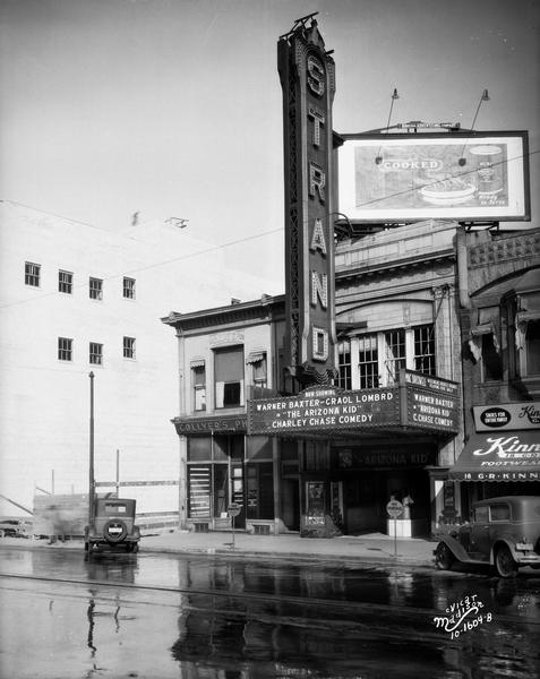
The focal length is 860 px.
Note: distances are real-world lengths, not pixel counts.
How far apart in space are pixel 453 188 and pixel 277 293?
33764 mm

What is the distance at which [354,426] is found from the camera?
99.2 ft

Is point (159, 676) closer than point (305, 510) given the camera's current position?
Yes

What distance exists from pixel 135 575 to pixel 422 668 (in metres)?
13.8

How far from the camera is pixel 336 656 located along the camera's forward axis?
12.2 meters

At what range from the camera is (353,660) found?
1196 centimetres

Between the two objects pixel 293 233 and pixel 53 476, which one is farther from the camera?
pixel 53 476

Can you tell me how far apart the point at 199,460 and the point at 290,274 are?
480 inches

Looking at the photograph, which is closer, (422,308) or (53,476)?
(422,308)

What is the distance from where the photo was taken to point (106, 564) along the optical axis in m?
27.6

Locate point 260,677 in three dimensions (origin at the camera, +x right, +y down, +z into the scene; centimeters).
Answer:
(-12, 439, 1115)

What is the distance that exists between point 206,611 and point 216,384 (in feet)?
81.1

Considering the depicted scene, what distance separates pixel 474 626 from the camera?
47.2 ft

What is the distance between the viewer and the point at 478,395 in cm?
3139

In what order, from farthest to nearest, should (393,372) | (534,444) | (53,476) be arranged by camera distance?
(53,476), (393,372), (534,444)

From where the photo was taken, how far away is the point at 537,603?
17.0 metres

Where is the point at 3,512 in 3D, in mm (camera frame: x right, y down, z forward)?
(-15300, 9928, 49406)

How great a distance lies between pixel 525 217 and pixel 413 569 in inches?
754

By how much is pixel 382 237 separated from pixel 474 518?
15264mm

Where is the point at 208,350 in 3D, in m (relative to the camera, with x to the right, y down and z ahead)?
(-2.96, 0.52, 41.56)

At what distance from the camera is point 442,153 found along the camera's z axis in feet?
126

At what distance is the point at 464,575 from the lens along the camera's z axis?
22141mm

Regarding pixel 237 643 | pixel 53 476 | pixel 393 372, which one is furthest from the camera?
pixel 53 476
